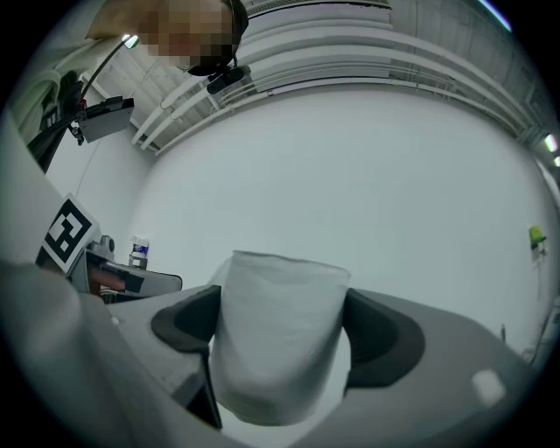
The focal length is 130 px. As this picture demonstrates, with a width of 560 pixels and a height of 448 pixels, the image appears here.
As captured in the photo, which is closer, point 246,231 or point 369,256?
point 369,256

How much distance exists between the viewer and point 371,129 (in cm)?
50.6

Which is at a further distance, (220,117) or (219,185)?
(220,117)

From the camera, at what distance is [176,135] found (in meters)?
1.55

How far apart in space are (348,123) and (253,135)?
1.950ft

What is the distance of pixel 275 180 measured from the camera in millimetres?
560

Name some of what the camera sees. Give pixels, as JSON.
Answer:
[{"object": "white toilet paper roll", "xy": [280, 337]}]

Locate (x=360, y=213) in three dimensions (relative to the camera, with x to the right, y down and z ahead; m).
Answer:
(0.265, -0.029, 0.399)

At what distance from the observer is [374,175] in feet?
1.40

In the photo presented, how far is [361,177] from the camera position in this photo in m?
0.44

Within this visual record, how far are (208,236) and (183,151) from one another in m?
1.27

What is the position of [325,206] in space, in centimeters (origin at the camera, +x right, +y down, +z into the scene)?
(15.7, -5.8, 44.7)

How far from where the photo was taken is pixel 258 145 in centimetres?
71.1

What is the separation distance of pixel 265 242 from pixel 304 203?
199mm

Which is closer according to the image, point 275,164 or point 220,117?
point 275,164

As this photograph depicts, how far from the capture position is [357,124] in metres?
0.55

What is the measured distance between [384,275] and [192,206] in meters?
0.94

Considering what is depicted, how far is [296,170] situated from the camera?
21.56 inches
